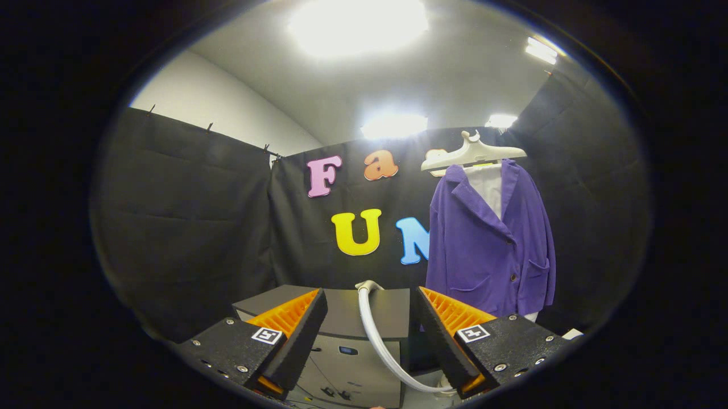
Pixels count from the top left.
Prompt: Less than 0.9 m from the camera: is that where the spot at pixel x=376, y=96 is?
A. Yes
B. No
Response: B

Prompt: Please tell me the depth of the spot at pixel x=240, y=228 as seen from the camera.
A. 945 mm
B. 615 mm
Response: A

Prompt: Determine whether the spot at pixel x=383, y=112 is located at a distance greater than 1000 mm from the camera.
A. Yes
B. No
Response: A

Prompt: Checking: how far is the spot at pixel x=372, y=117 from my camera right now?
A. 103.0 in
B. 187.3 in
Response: A

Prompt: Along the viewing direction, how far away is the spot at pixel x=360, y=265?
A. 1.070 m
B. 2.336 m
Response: A

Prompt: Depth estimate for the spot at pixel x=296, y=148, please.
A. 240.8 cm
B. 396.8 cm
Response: A

